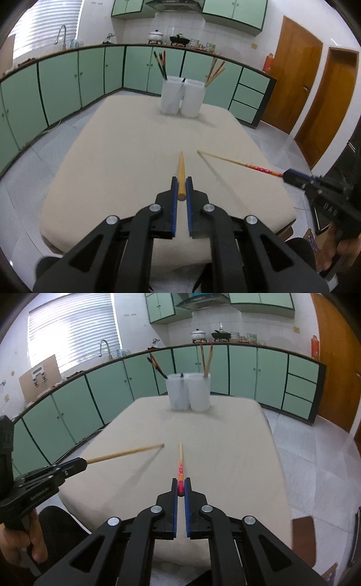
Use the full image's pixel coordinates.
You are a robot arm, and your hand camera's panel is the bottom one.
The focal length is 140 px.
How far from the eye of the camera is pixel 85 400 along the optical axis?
120.9 cm

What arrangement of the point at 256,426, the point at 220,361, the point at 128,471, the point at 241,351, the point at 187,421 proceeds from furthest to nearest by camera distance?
the point at 220,361 → the point at 241,351 → the point at 187,421 → the point at 256,426 → the point at 128,471

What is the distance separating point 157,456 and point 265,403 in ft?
5.39

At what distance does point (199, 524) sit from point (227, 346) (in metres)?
1.82

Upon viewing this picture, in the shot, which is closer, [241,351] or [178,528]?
[178,528]

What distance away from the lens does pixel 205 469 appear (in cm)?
27.8

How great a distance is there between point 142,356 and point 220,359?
101.2 centimetres

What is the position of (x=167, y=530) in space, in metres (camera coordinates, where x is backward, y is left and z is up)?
(-0.067, 0.007, -0.047)

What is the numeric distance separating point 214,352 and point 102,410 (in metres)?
1.56

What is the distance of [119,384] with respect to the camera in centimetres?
143.4

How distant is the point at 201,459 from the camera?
0.987 ft

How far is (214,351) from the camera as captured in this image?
1.43 m

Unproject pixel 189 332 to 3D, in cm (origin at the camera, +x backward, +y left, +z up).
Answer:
(-188.4, -16.3, 208.2)

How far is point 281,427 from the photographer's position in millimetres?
1150

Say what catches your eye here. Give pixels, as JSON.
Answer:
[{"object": "red-patterned chopstick", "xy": [180, 464]}]

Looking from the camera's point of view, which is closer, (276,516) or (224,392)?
(276,516)

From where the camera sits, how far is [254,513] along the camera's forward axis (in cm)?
18.8

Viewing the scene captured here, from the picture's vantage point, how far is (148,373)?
169.4 cm
